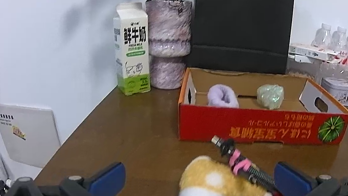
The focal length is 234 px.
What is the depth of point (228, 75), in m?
0.586
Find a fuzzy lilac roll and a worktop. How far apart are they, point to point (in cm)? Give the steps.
Fuzzy lilac roll: pixel (223, 95), depth: about 45.7 cm
Worktop: pixel (139, 123), depth: about 45.7 cm
Difference in the image plane: about 17.6 cm
Depth difference = 45.7 - 45.7 = 0.0 cm
Total distance = sqrt(difference in the image plane^2 + depth difference^2) = sqrt(17.6^2 + 0.0^2) = 17.6 cm
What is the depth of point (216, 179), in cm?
24.5
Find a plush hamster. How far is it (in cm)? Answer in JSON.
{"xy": [217, 188], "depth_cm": 23.8}
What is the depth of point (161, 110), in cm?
51.4
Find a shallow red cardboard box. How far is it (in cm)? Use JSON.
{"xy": [261, 127], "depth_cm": 39.0}
